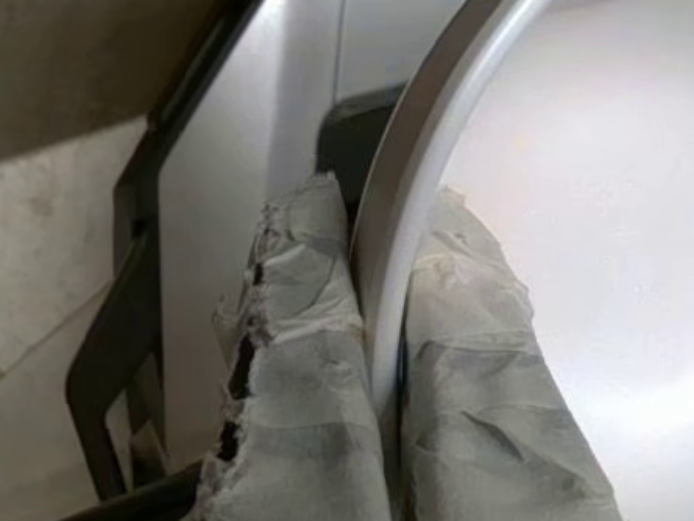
Query: I'm checking: the surface at <286, 39> further than 200 mm from the camera? Answer yes or no.
Result: Yes
Query: does the surface at <131, 225> sit closer to the lens than the surface at <38, 237> does
Answer yes or no.
Result: Yes
Query: For this image, determine the depth of the surface at <108, 80>. [mm] A rough figure will do. Reply in plain English.
Result: Around 736 mm.
